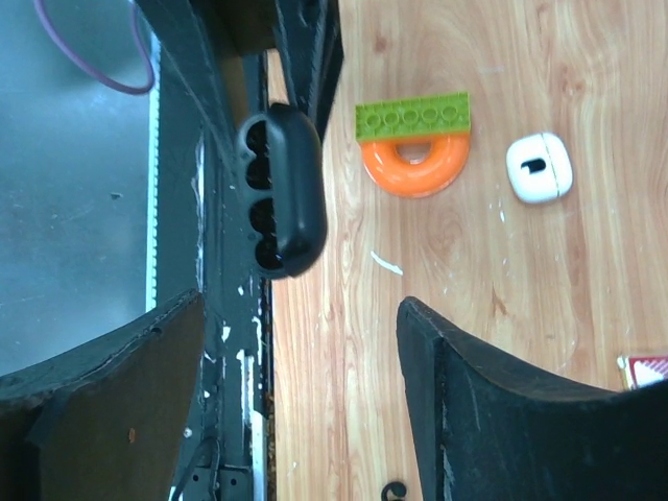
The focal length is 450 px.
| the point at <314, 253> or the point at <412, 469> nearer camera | the point at <314, 253> |
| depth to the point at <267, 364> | 43.2 centimetres |
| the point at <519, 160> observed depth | 36.7 centimetres |
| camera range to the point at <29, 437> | 5.7 centimetres |
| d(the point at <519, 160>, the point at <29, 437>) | 37.6 centimetres |
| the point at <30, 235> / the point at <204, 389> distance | 28.4 centimetres |
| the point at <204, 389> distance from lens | 43.6 centimetres |
